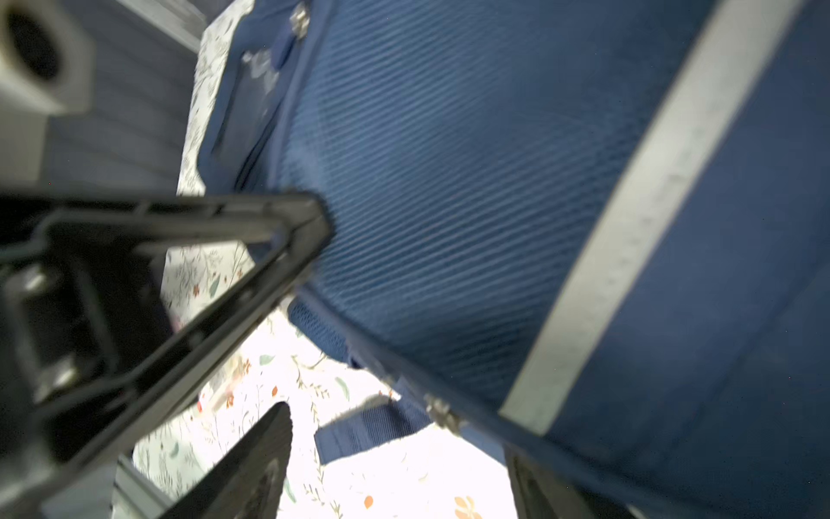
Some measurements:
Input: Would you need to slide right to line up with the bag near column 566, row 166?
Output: yep
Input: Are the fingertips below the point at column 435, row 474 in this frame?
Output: nope
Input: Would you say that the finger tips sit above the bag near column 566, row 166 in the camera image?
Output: nope
